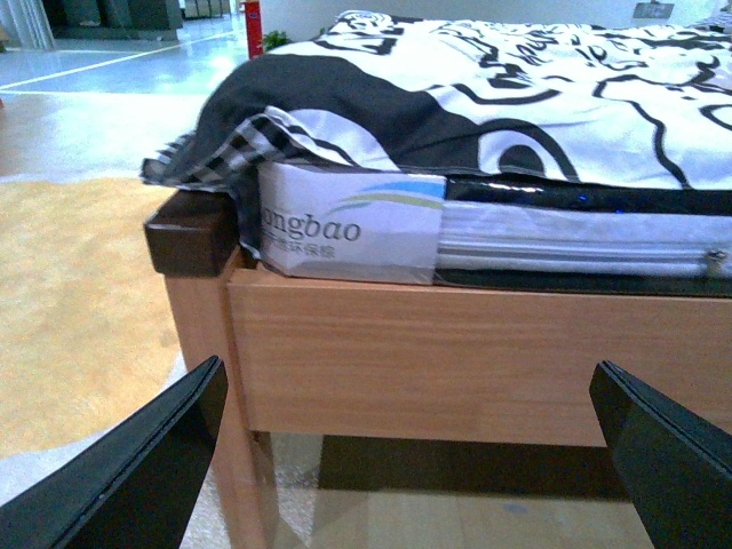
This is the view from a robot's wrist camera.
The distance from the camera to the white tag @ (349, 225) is 30.8 cm.
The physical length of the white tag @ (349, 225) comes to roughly 12.6 cm.
